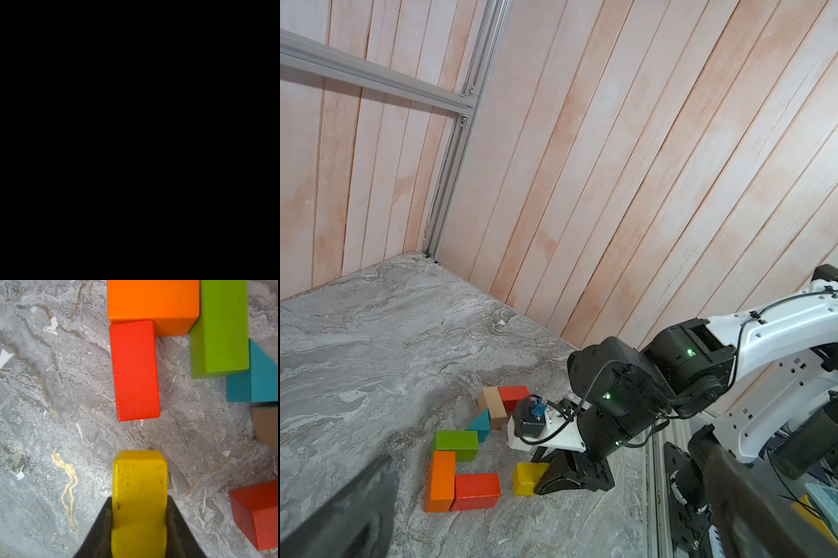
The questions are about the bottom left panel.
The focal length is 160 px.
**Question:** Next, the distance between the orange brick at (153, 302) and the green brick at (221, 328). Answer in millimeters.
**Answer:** around 47 millimetres

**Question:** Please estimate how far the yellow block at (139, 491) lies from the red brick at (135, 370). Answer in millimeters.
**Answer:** around 69 millimetres

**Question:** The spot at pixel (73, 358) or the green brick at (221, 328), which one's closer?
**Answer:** the green brick at (221, 328)

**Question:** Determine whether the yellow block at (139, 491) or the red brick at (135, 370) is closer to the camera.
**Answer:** the yellow block

